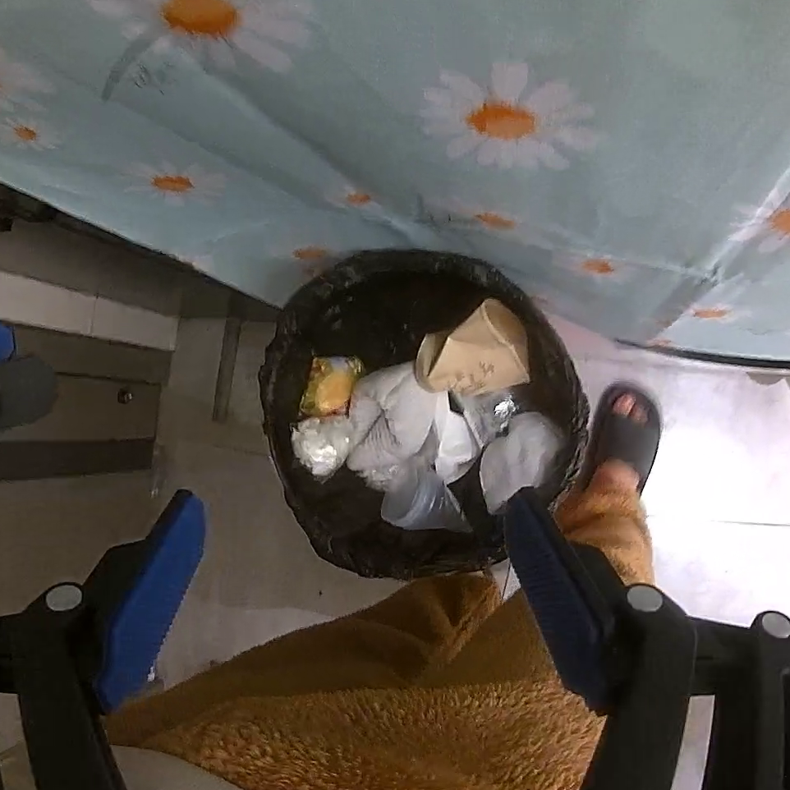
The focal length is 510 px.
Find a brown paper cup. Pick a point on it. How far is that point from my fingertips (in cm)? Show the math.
Where the fingertips would meet: pixel (354, 510), depth ≈ 12.9 cm
Brown paper cup: pixel (471, 348), depth ≈ 37.4 cm
Ahead = object depth - fingertip depth = 37.4 - 12.9 = 24.5 cm
Right of the fingertips ≈ 9.0 cm
Down from the fingertips ≈ -5.4 cm
Total distance = √(ahead² + right² + down²) = √(24.5² + 9.0² + (-5.4)²) = 26.7 cm
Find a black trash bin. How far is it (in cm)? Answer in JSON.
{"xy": [423, 415], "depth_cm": 41.5}
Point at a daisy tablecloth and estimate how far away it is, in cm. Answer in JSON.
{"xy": [438, 32], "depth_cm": 10.7}
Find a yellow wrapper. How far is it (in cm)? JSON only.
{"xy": [329, 388], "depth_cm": 43.8}
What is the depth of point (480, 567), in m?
0.336
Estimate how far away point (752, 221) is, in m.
0.152
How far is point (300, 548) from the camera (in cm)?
97.5
